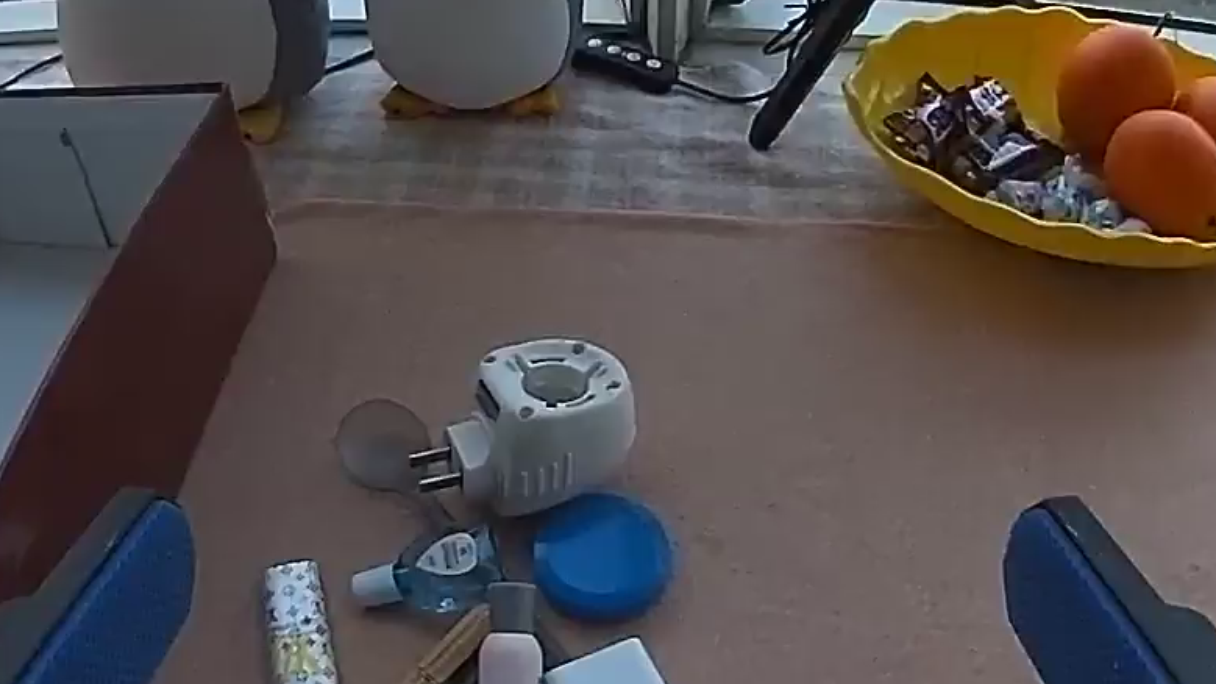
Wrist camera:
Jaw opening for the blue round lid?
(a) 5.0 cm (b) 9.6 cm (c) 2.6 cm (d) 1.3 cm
(a)
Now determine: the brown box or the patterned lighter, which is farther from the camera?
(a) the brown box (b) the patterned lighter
(a)
